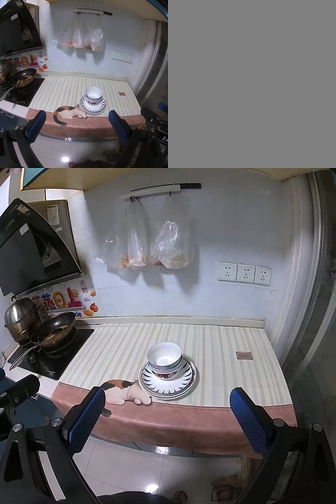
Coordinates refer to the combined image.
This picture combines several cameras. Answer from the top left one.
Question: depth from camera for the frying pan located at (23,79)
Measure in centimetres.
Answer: about 64.1cm

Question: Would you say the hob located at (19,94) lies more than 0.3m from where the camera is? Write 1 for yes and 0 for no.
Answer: 1

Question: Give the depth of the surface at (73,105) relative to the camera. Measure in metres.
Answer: about 0.575m

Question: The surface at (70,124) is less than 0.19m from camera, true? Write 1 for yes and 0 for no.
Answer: 0

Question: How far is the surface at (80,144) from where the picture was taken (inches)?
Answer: about 36.1in

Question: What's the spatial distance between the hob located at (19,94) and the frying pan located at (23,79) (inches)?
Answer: about 6.6in

